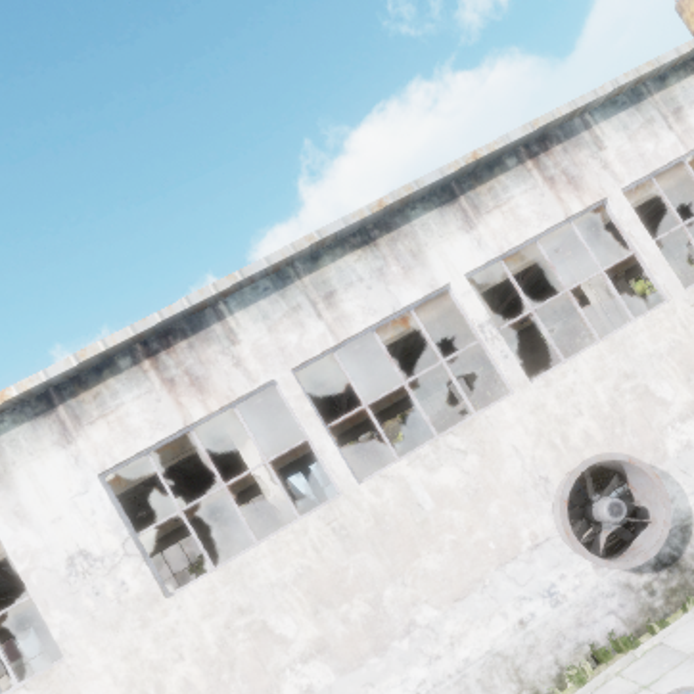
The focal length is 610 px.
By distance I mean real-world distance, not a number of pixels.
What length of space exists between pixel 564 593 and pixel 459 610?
2131mm

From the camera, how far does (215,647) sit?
10615 millimetres

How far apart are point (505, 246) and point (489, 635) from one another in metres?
7.92

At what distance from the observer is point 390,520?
11415 mm

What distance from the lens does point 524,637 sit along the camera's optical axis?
1085 centimetres

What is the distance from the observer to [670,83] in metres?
14.6

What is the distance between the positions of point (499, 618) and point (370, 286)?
7.03 meters

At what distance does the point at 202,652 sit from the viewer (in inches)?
416

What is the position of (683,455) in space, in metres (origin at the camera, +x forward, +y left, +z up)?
(12.05, -6.95, -2.26)

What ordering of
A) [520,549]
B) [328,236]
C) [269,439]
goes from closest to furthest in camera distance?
[520,549] < [328,236] < [269,439]

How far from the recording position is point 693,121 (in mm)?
14315

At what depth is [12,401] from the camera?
37.8 ft

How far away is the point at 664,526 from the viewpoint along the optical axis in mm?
10965

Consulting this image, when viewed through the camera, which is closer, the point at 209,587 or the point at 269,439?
the point at 209,587

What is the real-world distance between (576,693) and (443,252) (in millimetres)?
8917

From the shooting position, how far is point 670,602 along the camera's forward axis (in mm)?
11146

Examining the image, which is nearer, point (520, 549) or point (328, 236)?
point (520, 549)

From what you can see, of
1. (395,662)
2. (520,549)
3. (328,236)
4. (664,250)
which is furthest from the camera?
(664,250)

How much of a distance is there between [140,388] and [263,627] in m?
5.08

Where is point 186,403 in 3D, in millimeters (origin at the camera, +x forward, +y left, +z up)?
(11922, 3038, -1162)

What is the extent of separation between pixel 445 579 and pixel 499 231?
7293mm

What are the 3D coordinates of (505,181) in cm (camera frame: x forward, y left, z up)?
(1364, -341, 342)
